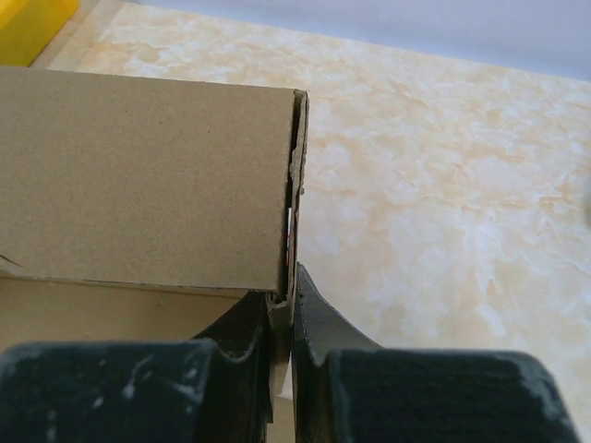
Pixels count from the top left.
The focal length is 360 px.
[request] i need the depth for the surface at (218,17)
(1) 11.2 centimetres
(2) 21.4 centimetres
(3) 40.9 centimetres
(4) 78.5 centimetres
[reply] 3
[request] Looking at this photo, what's the depth of the surface at (386,227)?
(1) 28.9 centimetres
(2) 44.0 centimetres
(3) 67.0 centimetres
[reply] 1
[request] the depth at the surface at (521,119)?
(1) 10.8 centimetres
(2) 24.0 centimetres
(3) 35.6 centimetres
(4) 16.1 centimetres
[reply] 3
